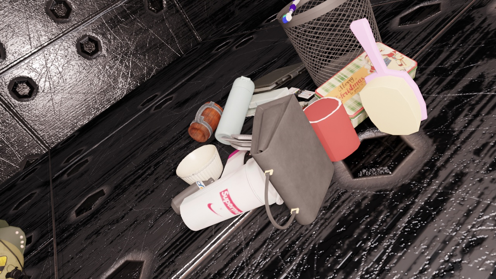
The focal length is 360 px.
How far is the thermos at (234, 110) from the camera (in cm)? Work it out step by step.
Edges: (247, 77), (223, 143)
True size parallel to the image plane ≈ 20.0 cm
Size in the image = √((247 − 223)² + (143 − 77)²) = 70 px
Depth = focal length × true size / size in the image = 360 × 20.0 / 70 = 102.9 cm
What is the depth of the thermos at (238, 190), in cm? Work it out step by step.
Edges: (185, 225), (265, 176)
True size parallel to the image plane ≈ 18.2 cm
Size in the image = √((265 − 185)² + (225 − 176)²) = 94 px
Depth = focal length × true size / size in the image = 360 × 18.2 / 94 = 69.7 cm
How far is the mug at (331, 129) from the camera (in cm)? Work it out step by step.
Edges: (318, 99), (349, 155)
True size parallel to the image plane ≈ 12.7 cm
Size in the image = √((349 − 318)² + (155 − 99)²) = 64 px
Depth = focal length × true size / size in the image = 360 × 12.7 / 64 = 71.4 cm
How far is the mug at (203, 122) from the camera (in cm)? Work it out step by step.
Edges: (216, 103), (195, 140)
True size parallel to the image plane ≈ 13.2 cm
Size in the image = √((216 − 195)² + (140 − 103)²) = 43 px
Depth = focal length × true size / size in the image = 360 × 13.2 / 43 = 110.5 cm
